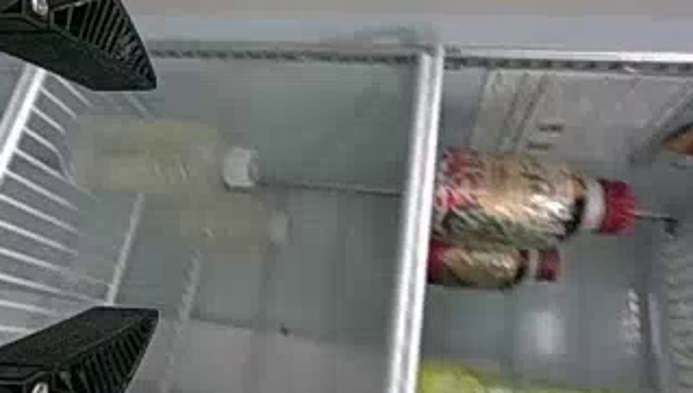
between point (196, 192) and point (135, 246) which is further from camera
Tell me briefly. Point (135, 246), by depth.
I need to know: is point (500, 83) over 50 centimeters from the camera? no
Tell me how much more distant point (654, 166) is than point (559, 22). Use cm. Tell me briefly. Approximately 15.3 centimeters.
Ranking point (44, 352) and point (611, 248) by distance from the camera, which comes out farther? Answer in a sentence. It's point (611, 248).
